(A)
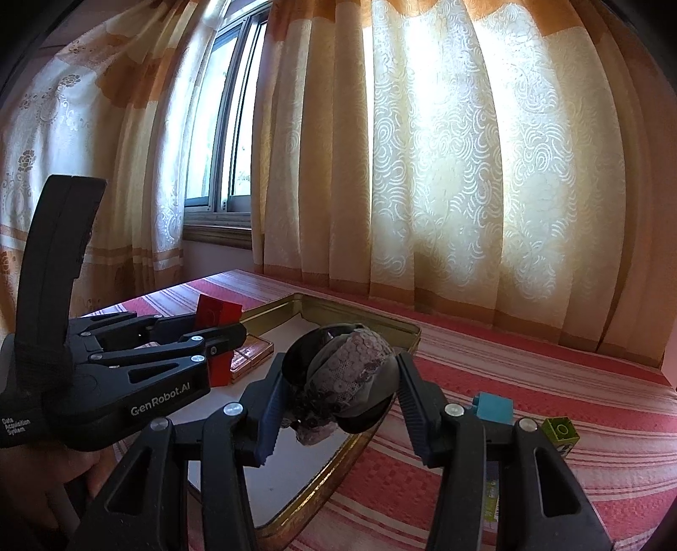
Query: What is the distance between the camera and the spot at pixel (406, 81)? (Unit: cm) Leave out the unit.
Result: 37.5
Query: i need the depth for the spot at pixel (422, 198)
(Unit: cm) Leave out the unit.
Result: 47.3
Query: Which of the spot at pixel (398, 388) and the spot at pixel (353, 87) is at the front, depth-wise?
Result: spot at pixel (398, 388)
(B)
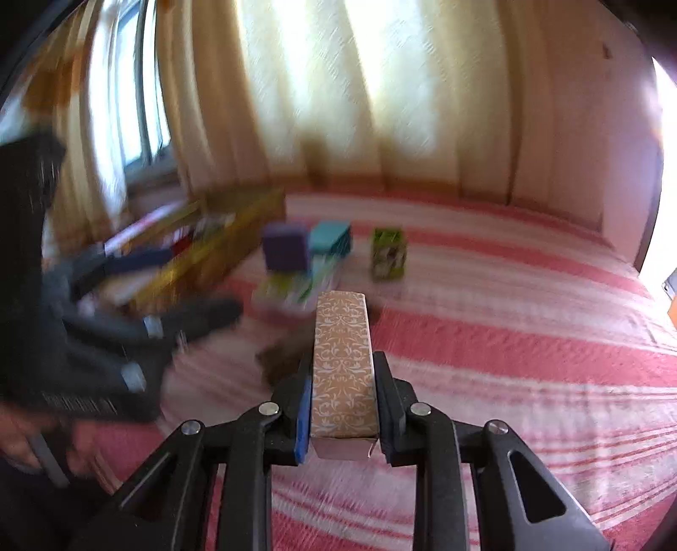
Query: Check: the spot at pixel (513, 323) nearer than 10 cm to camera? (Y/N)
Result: N.
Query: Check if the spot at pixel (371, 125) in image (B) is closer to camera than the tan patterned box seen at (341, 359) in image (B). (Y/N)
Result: N.
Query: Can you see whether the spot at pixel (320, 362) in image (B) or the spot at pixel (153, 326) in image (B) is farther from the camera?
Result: spot at pixel (320, 362) in image (B)
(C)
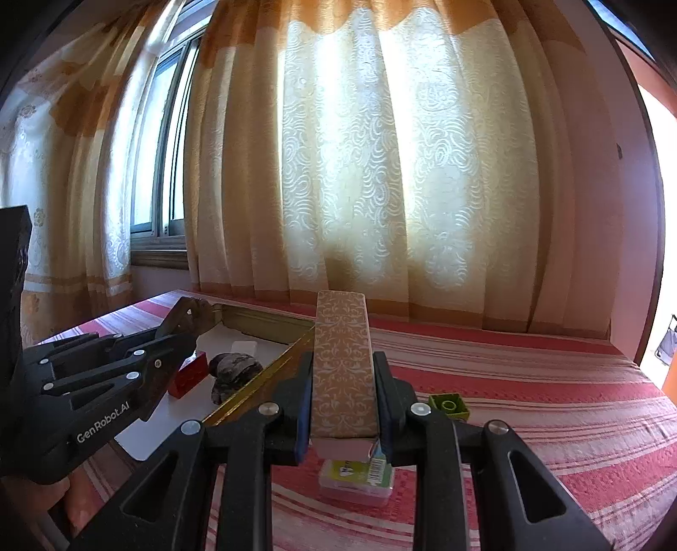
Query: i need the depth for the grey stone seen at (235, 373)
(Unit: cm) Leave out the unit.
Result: 22.7
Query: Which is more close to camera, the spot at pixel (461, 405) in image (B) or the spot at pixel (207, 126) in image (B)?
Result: spot at pixel (461, 405) in image (B)
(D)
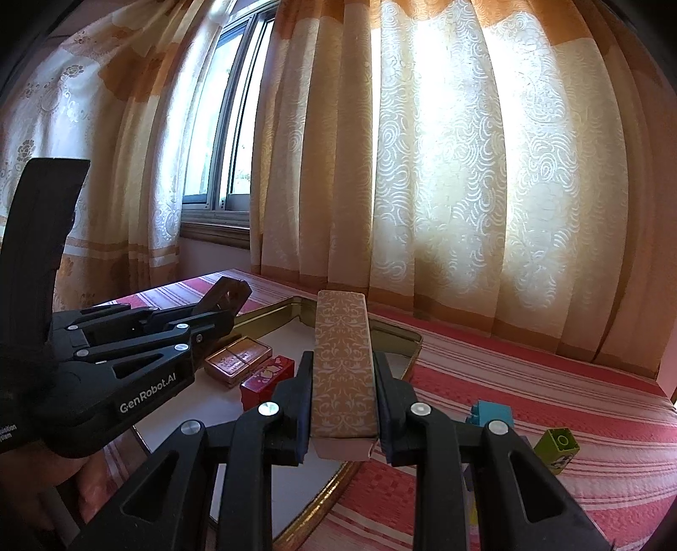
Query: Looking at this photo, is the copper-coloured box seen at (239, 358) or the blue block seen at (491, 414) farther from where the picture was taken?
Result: copper-coloured box
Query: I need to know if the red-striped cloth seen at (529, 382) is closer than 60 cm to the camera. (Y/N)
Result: Y.
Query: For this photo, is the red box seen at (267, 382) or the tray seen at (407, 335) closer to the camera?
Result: red box
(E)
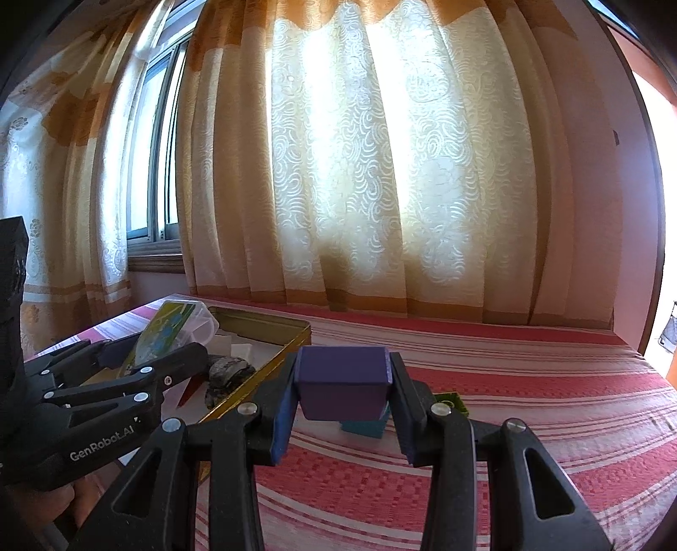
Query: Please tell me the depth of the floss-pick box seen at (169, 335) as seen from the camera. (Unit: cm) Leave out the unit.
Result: 13.5
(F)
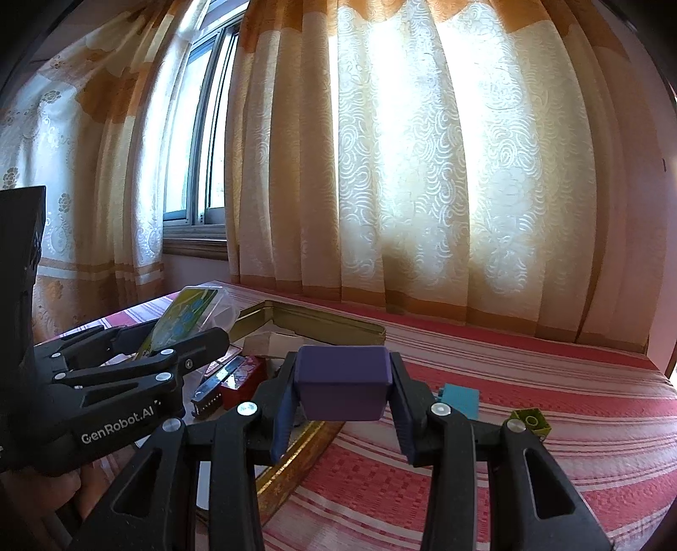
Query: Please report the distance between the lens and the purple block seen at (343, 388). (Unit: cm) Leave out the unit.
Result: 9.5
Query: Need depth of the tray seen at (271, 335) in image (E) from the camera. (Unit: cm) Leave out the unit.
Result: 37.8
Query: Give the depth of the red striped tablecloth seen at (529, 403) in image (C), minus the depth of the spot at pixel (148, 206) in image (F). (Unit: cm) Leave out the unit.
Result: -48.0
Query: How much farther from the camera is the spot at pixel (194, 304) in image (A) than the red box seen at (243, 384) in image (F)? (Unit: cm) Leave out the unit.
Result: 21.5
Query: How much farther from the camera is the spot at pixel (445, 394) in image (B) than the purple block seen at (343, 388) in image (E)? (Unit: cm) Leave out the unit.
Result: 5.1
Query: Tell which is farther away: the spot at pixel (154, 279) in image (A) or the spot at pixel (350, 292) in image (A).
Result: spot at pixel (154, 279) in image (A)
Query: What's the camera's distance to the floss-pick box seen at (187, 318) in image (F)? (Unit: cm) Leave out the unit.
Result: 14.2
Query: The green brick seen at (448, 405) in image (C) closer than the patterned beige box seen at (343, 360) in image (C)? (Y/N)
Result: N.
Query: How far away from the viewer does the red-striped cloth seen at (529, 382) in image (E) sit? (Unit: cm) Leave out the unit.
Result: 26.1
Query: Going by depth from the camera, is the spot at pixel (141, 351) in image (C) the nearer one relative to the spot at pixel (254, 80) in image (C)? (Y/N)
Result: Y.
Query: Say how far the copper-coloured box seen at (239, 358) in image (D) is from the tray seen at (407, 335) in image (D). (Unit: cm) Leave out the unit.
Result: 19.9
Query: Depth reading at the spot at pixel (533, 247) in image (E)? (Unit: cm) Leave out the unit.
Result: 37.7
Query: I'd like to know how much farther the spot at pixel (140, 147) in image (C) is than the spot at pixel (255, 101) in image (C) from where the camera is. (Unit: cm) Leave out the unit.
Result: 27.2
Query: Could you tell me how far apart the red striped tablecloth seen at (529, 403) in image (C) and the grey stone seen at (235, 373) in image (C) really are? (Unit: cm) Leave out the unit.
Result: 34.0
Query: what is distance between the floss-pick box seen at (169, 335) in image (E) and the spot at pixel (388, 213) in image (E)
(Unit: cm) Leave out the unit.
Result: 39.4
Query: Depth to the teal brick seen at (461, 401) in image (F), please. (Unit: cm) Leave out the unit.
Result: 21.3
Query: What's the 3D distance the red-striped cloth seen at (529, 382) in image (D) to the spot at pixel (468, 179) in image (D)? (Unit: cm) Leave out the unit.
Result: 33.8
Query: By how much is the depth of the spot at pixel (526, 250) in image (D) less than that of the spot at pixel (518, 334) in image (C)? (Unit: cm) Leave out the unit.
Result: 6.1
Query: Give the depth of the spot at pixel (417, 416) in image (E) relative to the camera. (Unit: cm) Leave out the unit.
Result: 7.2
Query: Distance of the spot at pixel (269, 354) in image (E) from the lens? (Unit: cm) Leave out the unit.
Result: 34.8
